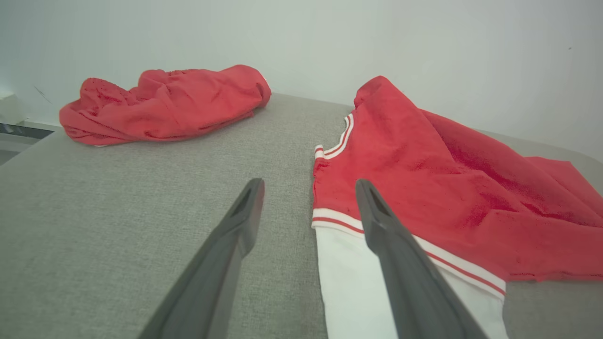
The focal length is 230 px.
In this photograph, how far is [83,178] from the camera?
0.209 m

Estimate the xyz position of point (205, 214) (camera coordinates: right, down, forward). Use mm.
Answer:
(-82, 30, 195)

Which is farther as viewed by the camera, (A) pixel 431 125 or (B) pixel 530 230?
(A) pixel 431 125

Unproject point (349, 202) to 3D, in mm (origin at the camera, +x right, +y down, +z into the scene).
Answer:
(44, 21, 212)

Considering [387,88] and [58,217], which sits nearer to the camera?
[58,217]

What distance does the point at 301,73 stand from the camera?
0.592 m

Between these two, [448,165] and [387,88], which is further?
[387,88]

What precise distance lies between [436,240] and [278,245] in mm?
135

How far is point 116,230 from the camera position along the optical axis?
6.86 inches

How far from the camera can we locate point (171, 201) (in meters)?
0.200

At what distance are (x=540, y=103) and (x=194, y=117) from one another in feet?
2.881

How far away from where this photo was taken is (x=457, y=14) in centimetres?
50.5

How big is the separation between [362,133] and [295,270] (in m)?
0.192

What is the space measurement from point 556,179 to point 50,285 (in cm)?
50.1

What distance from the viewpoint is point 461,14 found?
50.5 centimetres

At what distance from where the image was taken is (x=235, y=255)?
2.99 inches

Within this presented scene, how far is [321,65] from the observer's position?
579 millimetres

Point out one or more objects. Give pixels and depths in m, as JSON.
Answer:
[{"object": "wall", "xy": [424, 38], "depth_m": 0.536}]
